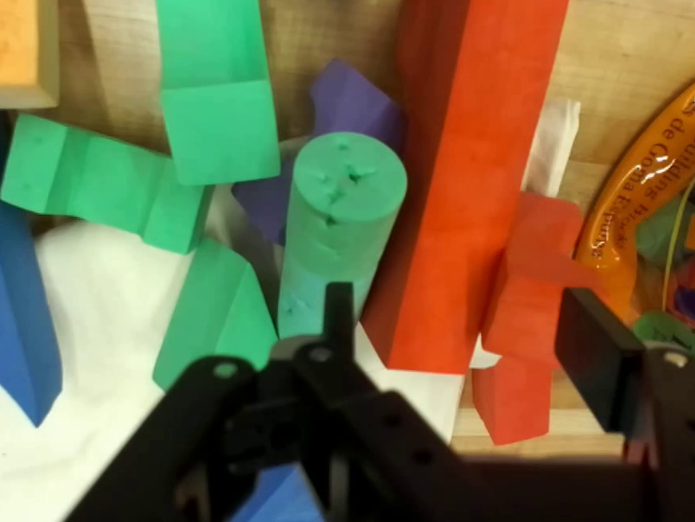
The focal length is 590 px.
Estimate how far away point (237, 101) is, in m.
0.198
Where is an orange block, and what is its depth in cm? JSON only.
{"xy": [512, 385], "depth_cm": 35.1}
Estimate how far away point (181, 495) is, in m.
0.084
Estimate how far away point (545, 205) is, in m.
0.250
